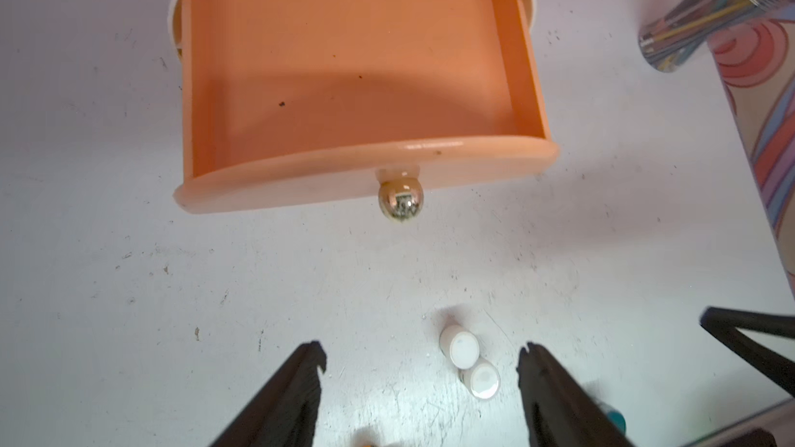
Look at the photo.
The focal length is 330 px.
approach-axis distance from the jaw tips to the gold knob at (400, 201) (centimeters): 6.2
